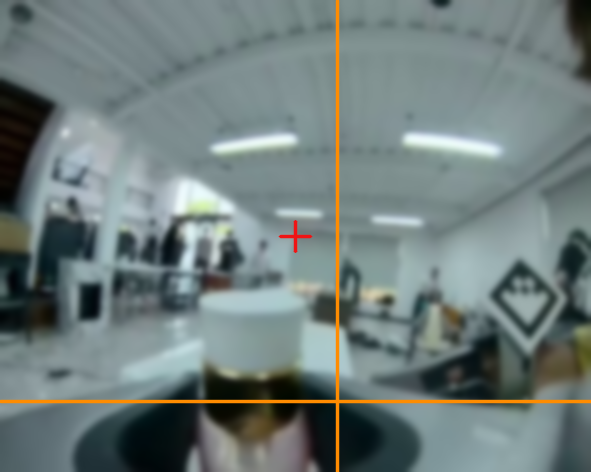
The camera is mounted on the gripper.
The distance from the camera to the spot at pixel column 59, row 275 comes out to 1.41m.
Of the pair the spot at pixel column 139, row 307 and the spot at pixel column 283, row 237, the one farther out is the spot at pixel column 283, row 237.
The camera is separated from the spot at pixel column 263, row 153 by 3.43m.
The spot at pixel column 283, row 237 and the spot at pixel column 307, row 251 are 0.74m apart.
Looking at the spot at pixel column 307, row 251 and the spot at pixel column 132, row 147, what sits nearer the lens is the spot at pixel column 132, row 147.
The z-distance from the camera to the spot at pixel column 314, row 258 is 5.70m.
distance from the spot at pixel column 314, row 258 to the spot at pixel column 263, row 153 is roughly 3.15m
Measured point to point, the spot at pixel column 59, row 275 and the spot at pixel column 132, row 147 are 1.94m apart.
